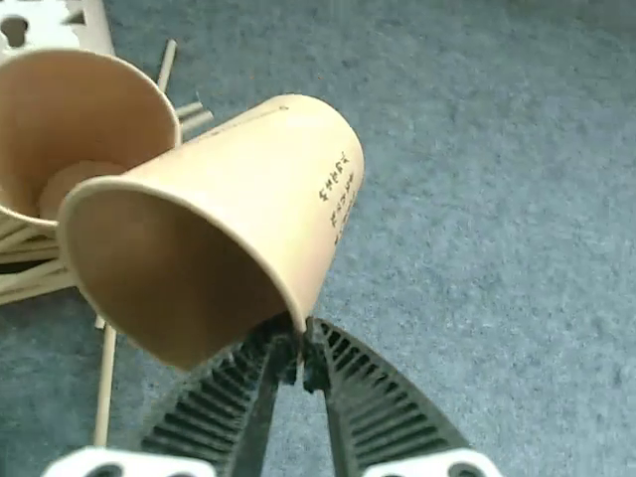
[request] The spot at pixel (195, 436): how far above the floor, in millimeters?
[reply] 184 mm
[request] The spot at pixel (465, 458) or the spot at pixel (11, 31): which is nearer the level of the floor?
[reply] The spot at pixel (11, 31)
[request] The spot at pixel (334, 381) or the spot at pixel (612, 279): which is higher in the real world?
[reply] The spot at pixel (334, 381)
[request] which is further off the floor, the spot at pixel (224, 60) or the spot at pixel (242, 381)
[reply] The spot at pixel (242, 381)
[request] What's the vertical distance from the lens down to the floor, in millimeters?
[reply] 277 mm
